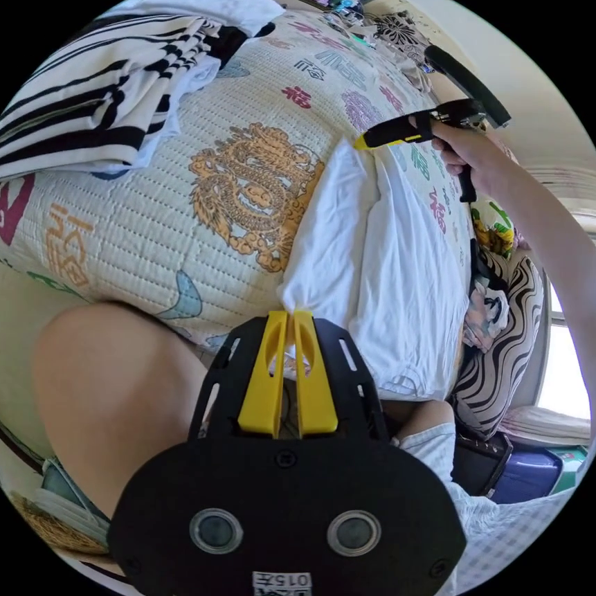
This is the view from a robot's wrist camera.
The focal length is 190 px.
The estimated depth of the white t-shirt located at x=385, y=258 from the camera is 29.1 cm.
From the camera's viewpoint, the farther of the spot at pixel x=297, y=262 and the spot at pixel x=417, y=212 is the spot at pixel x=417, y=212.
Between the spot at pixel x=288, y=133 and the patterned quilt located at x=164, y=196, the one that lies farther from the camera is the spot at pixel x=288, y=133.
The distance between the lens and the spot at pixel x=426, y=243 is 42.4 cm.
